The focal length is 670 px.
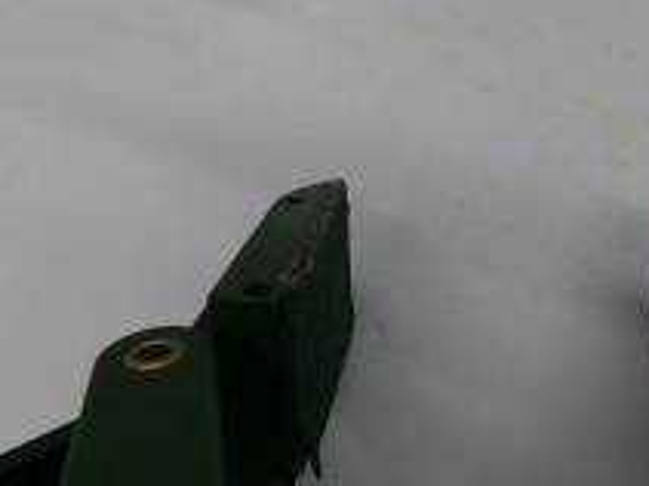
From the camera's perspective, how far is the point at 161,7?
14.8 cm

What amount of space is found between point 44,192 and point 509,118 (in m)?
0.085

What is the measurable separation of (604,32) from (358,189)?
63mm

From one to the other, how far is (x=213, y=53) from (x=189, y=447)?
0.328 feet

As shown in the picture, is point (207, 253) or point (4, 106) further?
point (4, 106)

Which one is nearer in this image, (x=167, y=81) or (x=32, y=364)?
(x=32, y=364)

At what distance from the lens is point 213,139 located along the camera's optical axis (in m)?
0.130

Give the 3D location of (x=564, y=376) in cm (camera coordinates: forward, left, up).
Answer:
(10.0, -3.7, -2.1)

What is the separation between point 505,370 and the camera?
0.334ft

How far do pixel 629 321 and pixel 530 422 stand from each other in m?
0.024

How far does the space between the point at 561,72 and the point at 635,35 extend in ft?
0.065

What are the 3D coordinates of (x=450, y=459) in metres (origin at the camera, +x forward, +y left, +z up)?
(0.097, -0.019, -0.032)

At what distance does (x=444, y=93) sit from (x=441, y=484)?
7.2cm

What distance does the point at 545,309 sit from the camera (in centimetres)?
10.5

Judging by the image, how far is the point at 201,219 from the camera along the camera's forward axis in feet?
0.400

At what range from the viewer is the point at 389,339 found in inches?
4.21

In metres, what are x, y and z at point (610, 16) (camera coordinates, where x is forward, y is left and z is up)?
(0.132, -0.061, 0.048)

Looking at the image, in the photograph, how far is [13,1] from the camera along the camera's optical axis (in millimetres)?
154

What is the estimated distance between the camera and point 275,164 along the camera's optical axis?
4.94 inches

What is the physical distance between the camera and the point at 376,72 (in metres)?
0.133

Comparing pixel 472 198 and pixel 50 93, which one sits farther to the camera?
pixel 50 93
